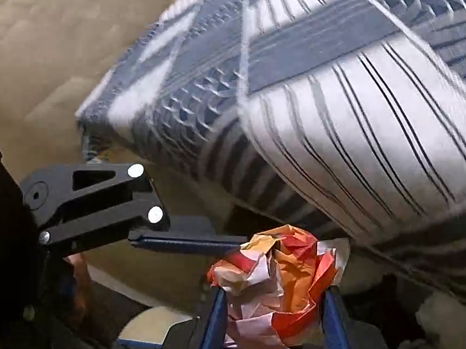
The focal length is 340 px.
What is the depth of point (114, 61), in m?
0.53
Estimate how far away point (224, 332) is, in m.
0.10
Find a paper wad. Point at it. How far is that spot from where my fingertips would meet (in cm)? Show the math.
Where the fingertips would meet: at (271, 307), depth ≈ 12.9 cm
Paper wad: at (276, 281), depth ≈ 11.8 cm
Ahead = object depth - fingertip depth = 11.8 - 12.9 = -1.1 cm
Right of the fingertips ≈ 0.2 cm
Down from the fingertips ≈ -1.3 cm
Total distance = √(ahead² + right² + down²) = √((-1.1)² + 0.2² + (-1.3)²) = 1.7 cm
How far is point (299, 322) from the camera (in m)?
0.11
